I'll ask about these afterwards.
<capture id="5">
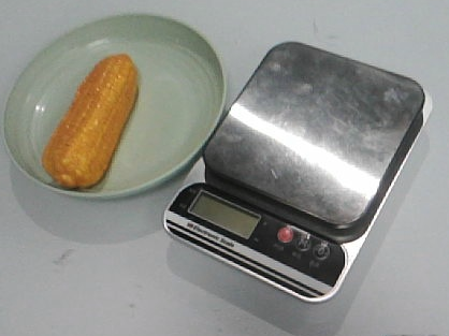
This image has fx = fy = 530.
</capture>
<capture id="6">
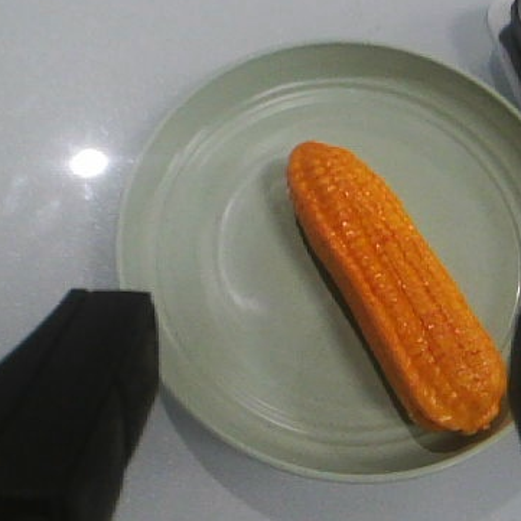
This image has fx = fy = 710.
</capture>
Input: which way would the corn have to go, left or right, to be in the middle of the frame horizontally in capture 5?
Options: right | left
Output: right
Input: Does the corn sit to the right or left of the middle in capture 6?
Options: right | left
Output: right
